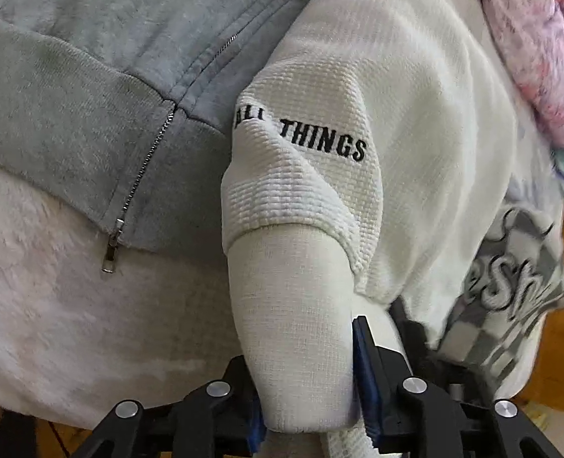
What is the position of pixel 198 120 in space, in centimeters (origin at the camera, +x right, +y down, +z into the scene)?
(-5.0, -6.4, 16.7)

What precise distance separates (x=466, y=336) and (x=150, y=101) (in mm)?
394

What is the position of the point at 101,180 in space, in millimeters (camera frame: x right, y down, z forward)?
(-99, -28, 145)

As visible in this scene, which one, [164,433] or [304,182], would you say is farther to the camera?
[304,182]

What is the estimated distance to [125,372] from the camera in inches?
6.19

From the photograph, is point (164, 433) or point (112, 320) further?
point (112, 320)

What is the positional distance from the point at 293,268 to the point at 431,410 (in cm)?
6.2

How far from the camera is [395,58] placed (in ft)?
0.479

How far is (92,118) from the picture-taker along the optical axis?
0.132m

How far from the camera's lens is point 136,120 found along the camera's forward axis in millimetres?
146

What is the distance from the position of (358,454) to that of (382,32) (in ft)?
0.716

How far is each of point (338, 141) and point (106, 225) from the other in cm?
12.9

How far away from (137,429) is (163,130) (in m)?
0.147

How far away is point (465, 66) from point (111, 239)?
0.270 meters

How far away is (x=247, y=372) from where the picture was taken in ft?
0.307

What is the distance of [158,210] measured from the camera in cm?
16.6

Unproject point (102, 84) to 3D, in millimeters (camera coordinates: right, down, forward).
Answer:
(-98, -78, 130)

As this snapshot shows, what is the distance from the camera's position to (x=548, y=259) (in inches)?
11.34

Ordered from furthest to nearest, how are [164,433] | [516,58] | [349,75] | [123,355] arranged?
[516,58], [123,355], [349,75], [164,433]

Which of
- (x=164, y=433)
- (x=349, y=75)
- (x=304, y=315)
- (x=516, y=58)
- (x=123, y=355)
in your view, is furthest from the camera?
(x=516, y=58)

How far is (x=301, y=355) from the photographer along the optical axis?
0.302 feet

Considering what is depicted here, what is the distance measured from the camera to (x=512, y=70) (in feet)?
1.478
